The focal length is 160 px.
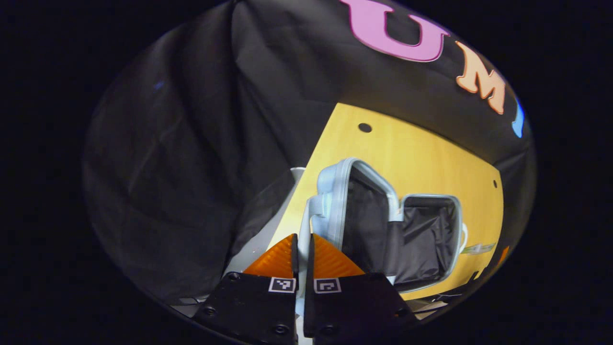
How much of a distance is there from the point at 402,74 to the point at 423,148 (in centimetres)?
34.0

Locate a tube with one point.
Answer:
(479, 248)

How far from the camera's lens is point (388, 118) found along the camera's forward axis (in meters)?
0.577

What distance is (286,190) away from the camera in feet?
3.711

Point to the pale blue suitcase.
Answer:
[330, 191]

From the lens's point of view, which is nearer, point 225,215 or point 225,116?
point 225,116

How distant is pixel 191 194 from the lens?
45.9 centimetres

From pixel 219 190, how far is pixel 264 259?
2.086 feet

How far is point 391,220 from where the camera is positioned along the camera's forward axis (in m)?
0.310

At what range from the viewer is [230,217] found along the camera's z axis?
74.5cm

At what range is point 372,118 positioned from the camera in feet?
1.889

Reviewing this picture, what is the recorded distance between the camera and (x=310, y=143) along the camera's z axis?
3.086 feet

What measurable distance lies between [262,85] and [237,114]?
182 mm

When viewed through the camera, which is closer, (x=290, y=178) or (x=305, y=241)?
(x=305, y=241)

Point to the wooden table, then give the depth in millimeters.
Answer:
[412,153], 478 millimeters

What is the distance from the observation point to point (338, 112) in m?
0.602

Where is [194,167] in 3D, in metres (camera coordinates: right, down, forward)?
(-0.396, -0.031, 0.438)

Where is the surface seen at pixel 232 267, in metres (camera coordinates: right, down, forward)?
(-0.576, 0.813, 0.887)

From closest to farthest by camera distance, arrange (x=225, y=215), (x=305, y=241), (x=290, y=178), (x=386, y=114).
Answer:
1. (x=305, y=241)
2. (x=386, y=114)
3. (x=225, y=215)
4. (x=290, y=178)

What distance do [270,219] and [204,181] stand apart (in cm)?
67.0
